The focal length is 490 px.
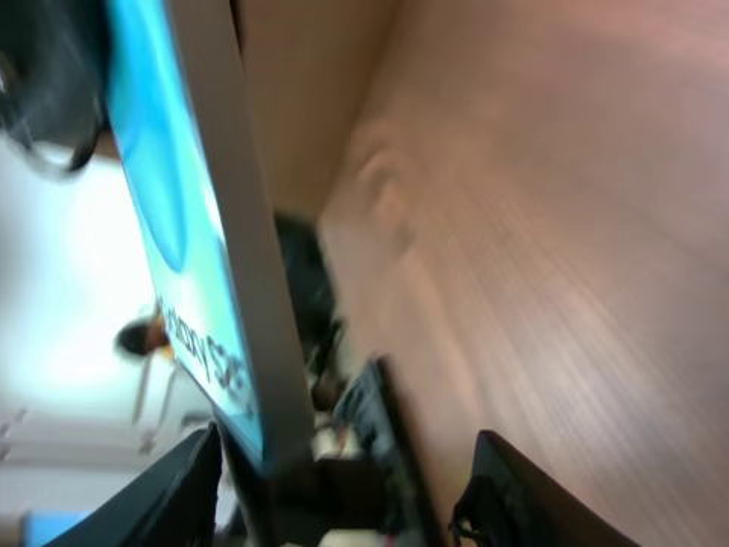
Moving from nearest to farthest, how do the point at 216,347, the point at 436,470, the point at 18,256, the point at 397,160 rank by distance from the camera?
the point at 216,347 → the point at 436,470 → the point at 397,160 → the point at 18,256

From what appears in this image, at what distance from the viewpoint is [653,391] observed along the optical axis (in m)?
0.258

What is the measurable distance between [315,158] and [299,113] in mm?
79

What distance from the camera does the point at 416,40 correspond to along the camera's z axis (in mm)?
612

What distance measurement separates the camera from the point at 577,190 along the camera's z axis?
329 mm

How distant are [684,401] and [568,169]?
0.545 ft

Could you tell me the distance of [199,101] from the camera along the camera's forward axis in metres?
0.062

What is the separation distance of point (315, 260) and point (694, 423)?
5.591 ft

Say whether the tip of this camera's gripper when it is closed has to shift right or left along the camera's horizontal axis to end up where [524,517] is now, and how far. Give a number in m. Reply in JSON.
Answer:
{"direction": "right", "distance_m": 0.026}

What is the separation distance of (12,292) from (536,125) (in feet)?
8.836

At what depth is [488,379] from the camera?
37.9 centimetres

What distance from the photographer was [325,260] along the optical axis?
0.792m

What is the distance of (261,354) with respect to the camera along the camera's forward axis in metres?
0.073

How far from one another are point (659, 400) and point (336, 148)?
2.079 ft

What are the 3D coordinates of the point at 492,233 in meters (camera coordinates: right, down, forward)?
(0.104, -0.033, 0.404)

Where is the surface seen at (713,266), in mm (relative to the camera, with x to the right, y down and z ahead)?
(168, -3, 242)

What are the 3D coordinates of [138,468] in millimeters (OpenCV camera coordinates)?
(-155, 134, 330)

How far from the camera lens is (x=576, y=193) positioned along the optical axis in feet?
1.081

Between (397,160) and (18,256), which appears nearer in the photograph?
(397,160)

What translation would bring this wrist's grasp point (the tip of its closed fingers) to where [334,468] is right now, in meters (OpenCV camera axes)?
(-0.021, 0.129, 0.318)

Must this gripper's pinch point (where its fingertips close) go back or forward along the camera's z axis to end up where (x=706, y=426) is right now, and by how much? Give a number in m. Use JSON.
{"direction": "forward", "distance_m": 0.137}

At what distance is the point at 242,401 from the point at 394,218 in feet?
1.674

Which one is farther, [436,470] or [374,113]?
[374,113]

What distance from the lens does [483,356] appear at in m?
0.388

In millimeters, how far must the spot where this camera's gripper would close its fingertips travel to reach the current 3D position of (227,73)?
70

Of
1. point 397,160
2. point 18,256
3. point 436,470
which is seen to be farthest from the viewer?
point 18,256

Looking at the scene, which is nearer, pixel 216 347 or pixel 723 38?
pixel 216 347
